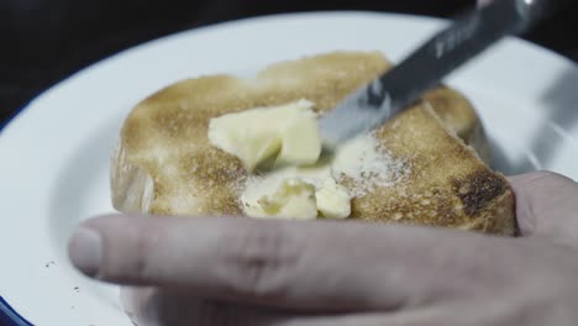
* **pixel [240, 38] vs the pat of butter at [269, 135] closest:** the pat of butter at [269, 135]
* **sensor-to-slice of toast at [219, 178] distance:** 35.1 cm
* **pixel [524, 109] depth value:** 39.7 cm
* **distance from camera to pixel [132, 230]:** 26.2 cm
* **viewer distance to pixel [529, 204]:** 32.5 cm
* **estimated 3D distance, the slice of toast at [219, 178] to the pat of butter at [269, 135]:** 2.0 cm
